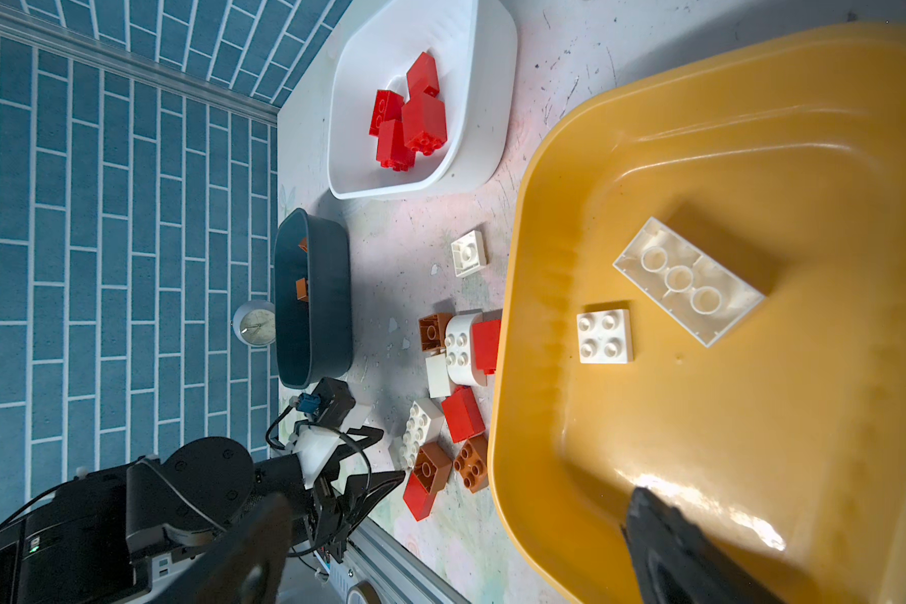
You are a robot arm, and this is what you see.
Question: Would you say the yellow tub at [771, 148] is left or right of the gripper?
a. left
b. right
Answer: b. right

Question: State the up/down offset of the yellow tub at [771, 148] from the gripper's pointing line in the gripper's frame.
a. 79 mm up
b. 79 mm down
Answer: a. 79 mm up

Question: Determine the axial distance between the fingertips and the yellow tub at [771, 148].
a. 123 mm
b. 452 mm
c. 867 mm
d. 236 mm
Answer: a. 123 mm

